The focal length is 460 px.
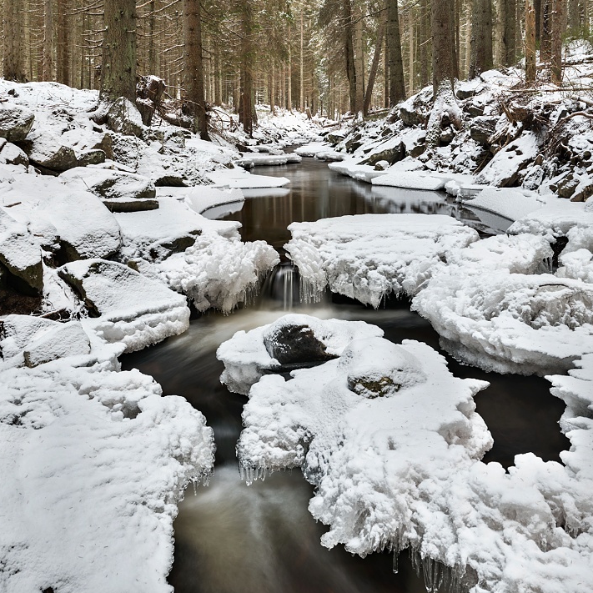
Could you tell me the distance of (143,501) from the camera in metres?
2.74

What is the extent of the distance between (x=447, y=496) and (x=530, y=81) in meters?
11.5

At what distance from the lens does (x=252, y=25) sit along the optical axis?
19279 mm

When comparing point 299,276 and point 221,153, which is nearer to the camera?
point 299,276

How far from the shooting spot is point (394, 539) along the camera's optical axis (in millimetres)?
2559

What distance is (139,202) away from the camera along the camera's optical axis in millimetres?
7553

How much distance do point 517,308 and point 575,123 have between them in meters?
7.11

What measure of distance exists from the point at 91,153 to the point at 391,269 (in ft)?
20.7

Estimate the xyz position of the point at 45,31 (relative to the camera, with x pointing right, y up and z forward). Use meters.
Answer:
(-8.85, 9.35, 16.39)

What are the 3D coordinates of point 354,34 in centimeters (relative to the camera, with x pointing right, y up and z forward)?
(320, 1456, 2565)

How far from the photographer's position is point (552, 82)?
35.6ft

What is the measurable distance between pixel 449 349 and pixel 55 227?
494 cm

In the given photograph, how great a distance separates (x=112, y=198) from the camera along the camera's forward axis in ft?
24.9

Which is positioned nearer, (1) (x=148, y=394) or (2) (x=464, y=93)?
(1) (x=148, y=394)

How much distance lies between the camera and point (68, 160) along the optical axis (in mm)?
8022

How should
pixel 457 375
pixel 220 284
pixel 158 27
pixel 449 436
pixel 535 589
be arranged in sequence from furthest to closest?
pixel 158 27 > pixel 220 284 > pixel 457 375 > pixel 449 436 > pixel 535 589

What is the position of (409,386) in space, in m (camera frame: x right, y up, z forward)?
(0.87, -0.69, 3.55)

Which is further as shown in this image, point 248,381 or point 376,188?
point 376,188

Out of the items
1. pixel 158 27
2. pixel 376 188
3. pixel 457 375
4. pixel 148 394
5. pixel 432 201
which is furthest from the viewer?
pixel 158 27

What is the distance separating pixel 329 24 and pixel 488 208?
1896 centimetres

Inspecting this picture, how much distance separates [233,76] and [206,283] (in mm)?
22830

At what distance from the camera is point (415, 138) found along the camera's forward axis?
15.5m

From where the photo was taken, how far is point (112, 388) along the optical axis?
367 centimetres
